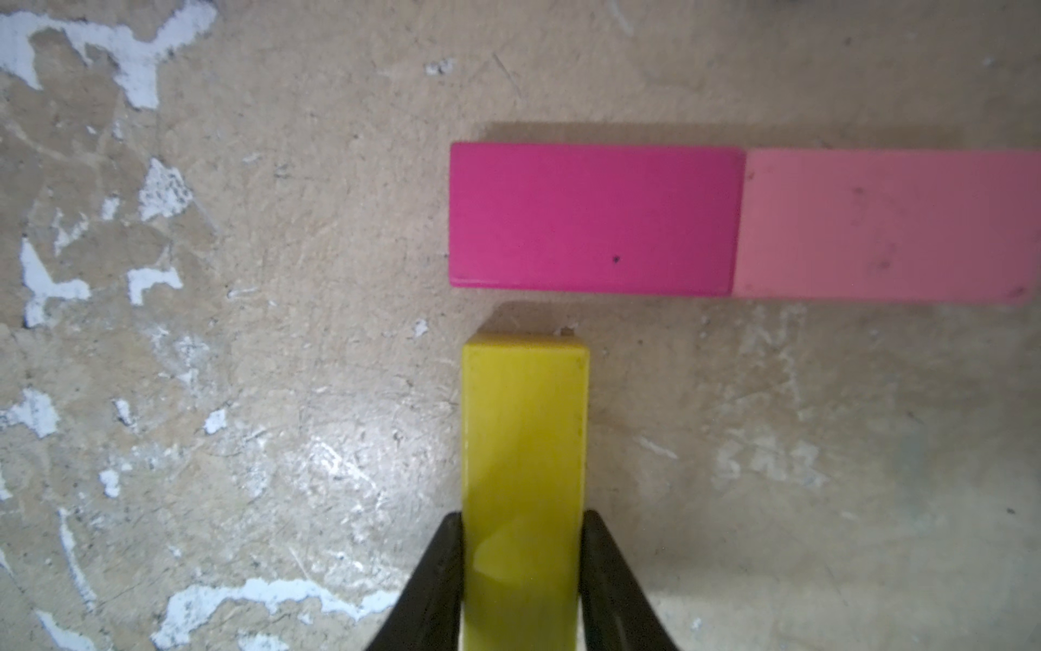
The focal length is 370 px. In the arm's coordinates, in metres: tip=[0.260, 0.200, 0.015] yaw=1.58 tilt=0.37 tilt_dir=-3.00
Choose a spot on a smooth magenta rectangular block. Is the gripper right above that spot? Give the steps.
Smooth magenta rectangular block: pixel (593, 216)
Spot straight below the gripper: (519, 533)
Offset right in the image ≈ 0.016 m
Offset up in the image ≈ 0.074 m
Image right, in the arm's axes = (cos(yaw), sin(yaw)) = (cos(1.58), sin(1.58)) = (-0.009, 1.000)
Image up, in the arm's axes = (-sin(yaw), cos(yaw)) = (-1.000, -0.009)
Move = offset right × image right + offset up × image up = 0.016 × (-0.009, 1.000) + 0.074 × (-1.000, -0.009) = (-0.074, 0.015) m
Target = tip + move = (0.260, 0.200) + (-0.074, 0.015) = (0.186, 0.215) m
Distance to move = √((-0.074)² + 0.015²) = 0.076 m
Lined up (within 0.02 m)? 0.076 ≥ 0.02, so no
